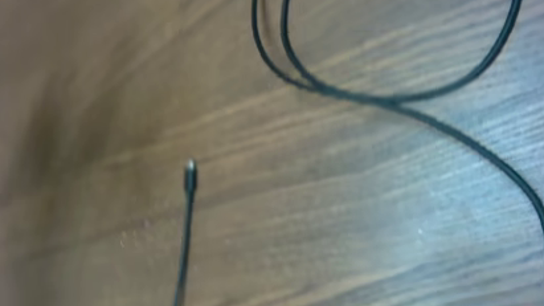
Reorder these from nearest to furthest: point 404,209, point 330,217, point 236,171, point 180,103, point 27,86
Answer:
point 404,209 → point 330,217 → point 236,171 → point 180,103 → point 27,86

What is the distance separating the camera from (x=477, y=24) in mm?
287

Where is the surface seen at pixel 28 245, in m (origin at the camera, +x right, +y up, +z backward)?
(-0.298, -0.113, -0.509)

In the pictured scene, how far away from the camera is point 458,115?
285 millimetres

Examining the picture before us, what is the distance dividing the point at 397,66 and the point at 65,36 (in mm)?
407

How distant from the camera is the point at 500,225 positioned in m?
0.26

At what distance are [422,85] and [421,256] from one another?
116 mm

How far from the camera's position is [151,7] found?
1.474 feet

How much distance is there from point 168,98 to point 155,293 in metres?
0.19

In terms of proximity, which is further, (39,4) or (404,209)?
(39,4)

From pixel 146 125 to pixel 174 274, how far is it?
0.494 ft

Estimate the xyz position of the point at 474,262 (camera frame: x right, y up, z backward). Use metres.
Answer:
(0.127, -0.069, -0.267)

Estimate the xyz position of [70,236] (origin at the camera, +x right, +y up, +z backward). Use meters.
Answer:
(-0.226, -0.094, -0.471)

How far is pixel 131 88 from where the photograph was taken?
44.9 centimetres

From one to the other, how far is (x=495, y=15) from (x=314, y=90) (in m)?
0.13

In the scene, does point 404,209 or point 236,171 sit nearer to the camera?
point 404,209

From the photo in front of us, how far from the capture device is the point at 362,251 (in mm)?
304

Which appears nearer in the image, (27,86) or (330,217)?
(330,217)

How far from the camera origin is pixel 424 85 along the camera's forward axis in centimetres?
29.8

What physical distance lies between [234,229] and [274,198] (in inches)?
1.84

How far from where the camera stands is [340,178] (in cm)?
32.0

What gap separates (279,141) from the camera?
1.151 feet

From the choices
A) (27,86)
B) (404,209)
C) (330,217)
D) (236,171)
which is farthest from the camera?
(27,86)
